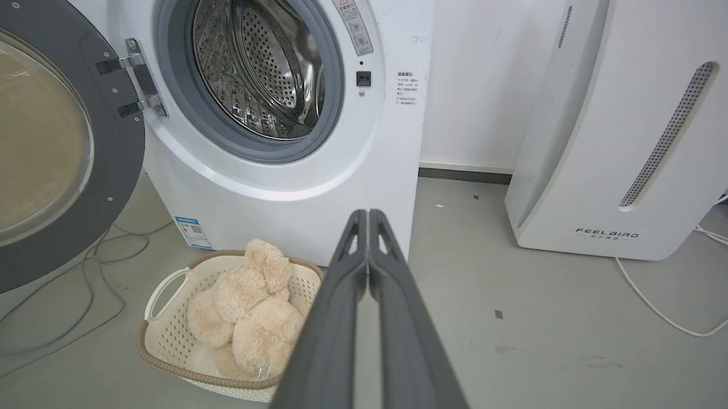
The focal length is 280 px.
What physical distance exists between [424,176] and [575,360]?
70.4cm

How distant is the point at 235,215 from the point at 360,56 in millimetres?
453

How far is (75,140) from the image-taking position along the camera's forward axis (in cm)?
42.7

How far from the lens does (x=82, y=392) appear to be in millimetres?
510

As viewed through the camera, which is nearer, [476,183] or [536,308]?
[536,308]

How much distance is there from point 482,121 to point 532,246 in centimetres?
41.8

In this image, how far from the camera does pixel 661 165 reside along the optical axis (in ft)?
1.762

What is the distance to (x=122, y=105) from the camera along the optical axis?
1.555 ft

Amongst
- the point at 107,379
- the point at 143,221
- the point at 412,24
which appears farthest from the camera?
the point at 143,221

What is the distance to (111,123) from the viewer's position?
462 mm

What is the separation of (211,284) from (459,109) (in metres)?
0.848

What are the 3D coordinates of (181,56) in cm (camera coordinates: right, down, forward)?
(-33.1, -26.5, 50.3)

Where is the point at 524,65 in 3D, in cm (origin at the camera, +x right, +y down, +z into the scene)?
(46.2, -38.8, 78.7)

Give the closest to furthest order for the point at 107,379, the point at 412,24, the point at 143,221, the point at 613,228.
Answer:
the point at 412,24, the point at 107,379, the point at 613,228, the point at 143,221

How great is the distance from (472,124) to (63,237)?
3.366 feet

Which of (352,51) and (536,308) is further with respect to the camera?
(536,308)

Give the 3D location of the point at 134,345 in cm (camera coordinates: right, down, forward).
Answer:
(-49.7, 31.5, 58.9)

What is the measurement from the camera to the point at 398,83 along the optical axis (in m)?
0.405

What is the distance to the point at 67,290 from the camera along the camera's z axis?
2.331ft

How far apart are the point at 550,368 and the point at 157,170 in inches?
36.28

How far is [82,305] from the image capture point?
0.673 metres

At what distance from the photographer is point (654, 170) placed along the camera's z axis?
1.798 feet
